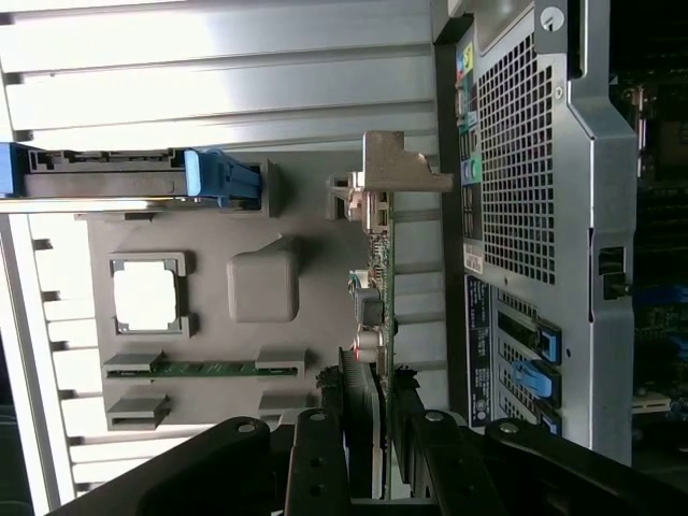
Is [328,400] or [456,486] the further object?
[328,400]

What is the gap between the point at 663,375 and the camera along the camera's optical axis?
319mm

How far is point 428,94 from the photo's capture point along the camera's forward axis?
307 millimetres

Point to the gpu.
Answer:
(374, 269)

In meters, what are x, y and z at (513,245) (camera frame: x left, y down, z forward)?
(-0.090, -0.009, 0.222)

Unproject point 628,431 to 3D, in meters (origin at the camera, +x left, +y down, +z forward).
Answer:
(-0.111, 0.066, 0.163)

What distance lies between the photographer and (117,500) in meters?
0.074

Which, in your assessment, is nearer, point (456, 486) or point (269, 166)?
point (456, 486)

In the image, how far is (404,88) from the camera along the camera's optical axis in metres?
0.306

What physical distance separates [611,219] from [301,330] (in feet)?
0.739

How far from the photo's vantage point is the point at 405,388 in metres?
0.134

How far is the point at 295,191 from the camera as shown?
0.311 meters

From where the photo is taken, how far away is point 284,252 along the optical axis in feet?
0.607

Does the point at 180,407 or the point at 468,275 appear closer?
the point at 468,275

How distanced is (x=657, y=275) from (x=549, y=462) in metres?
0.292

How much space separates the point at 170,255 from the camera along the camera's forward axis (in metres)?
0.302

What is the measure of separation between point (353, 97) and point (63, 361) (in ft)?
0.992

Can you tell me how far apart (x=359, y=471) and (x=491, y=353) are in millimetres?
216
